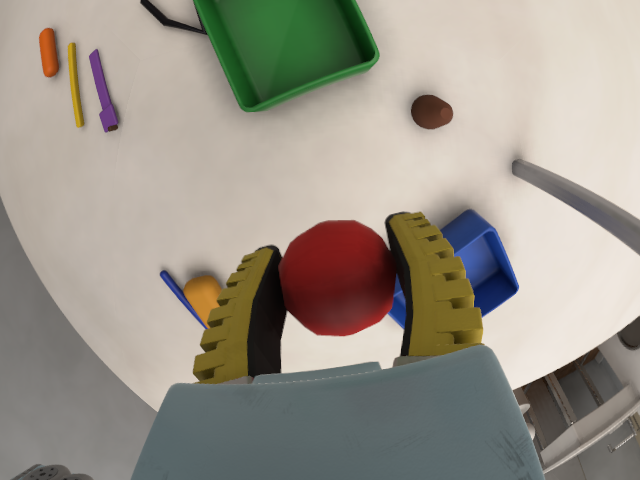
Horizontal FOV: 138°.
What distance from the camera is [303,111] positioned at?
240 millimetres

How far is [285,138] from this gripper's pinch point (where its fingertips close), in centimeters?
16.5

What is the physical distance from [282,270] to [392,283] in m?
0.049

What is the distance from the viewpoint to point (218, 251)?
321 mm

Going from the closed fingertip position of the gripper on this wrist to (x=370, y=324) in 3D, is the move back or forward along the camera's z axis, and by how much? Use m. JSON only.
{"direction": "back", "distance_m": 0.027}

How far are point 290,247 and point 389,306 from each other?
53 mm

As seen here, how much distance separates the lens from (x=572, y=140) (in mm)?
220

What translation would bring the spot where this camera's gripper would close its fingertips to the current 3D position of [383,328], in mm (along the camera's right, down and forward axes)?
(85, 122, 231)

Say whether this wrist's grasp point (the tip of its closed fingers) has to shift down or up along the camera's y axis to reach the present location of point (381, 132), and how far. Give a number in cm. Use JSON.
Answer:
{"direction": "up", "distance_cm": 11.7}

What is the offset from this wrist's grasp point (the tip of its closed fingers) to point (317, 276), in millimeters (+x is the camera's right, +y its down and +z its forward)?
(-9, 5, -37)

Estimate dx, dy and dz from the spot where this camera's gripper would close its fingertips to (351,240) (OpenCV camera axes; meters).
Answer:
(0.004, -0.009, -0.032)

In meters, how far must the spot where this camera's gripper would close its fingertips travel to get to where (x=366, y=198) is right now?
0.156

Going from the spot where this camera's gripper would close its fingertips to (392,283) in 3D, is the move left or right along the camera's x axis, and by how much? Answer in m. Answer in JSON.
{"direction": "right", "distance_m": 0.023}

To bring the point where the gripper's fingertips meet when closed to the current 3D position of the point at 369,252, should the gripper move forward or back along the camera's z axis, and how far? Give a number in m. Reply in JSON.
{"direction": "back", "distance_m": 0.034}

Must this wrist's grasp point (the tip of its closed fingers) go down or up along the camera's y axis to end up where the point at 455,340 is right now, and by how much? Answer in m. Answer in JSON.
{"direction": "down", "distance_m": 0.017}

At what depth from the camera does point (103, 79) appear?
0.209 metres

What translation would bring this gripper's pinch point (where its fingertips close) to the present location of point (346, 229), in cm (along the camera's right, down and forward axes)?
(0.3, -1.4, -2.7)

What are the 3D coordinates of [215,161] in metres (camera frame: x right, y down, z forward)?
(-0.114, -0.086, 0.267)

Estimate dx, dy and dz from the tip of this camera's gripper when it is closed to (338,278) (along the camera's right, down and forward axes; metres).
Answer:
(-0.001, 0.006, -0.039)

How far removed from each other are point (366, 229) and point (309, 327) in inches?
2.01
